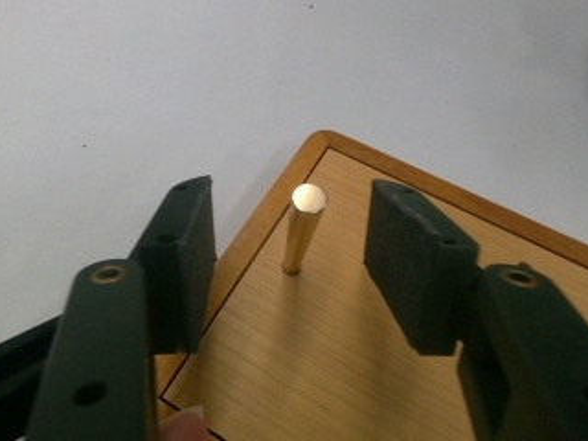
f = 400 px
The z-distance from the camera to the small brass peg at column 302, row 226 is 0.098m.
The z-distance from the camera to point column 381, row 114 is 0.200m.
The z-distance from the camera to point column 473, row 142 is 0.199m.
The z-distance from the camera to point column 344, row 100 is 0.203m.
The z-distance from the camera to point column 210, row 131 is 0.179m.
The z-distance from the camera to point column 355, row 171 is 0.149m.
